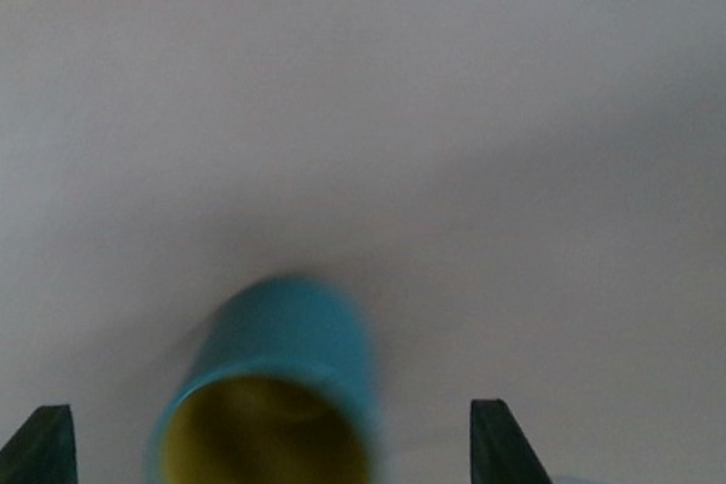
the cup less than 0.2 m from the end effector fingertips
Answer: Yep.
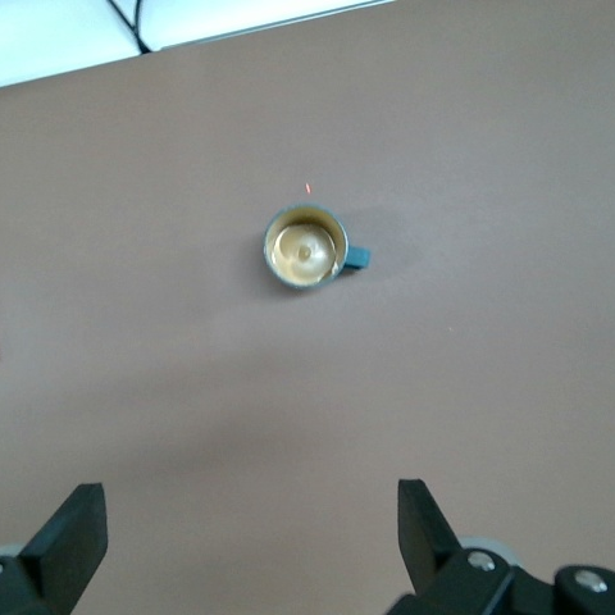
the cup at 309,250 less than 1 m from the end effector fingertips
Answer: Yep.
